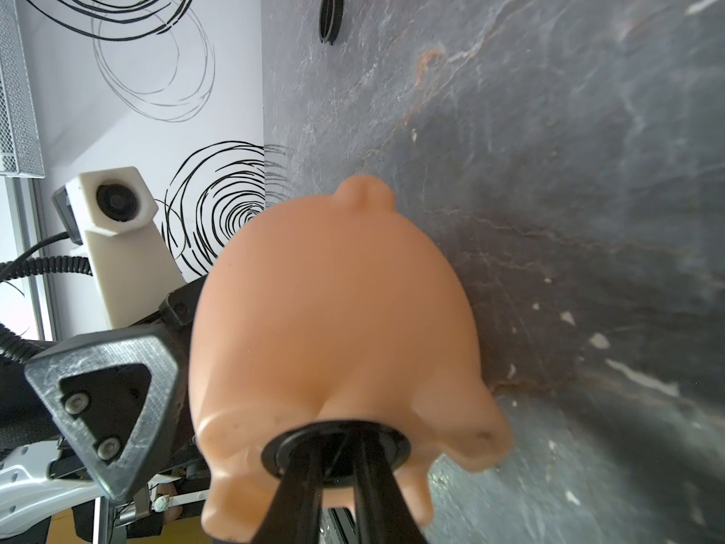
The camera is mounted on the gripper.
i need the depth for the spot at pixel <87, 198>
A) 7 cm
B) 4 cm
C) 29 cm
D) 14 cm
D
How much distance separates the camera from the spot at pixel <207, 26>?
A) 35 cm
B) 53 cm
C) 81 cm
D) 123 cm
B
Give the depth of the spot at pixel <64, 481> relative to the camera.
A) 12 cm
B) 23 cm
B
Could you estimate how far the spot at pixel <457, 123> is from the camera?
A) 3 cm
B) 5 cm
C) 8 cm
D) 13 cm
D
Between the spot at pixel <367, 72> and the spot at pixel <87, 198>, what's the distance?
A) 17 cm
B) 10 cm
A
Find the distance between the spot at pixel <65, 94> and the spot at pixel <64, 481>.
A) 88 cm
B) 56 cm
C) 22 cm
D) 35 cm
B
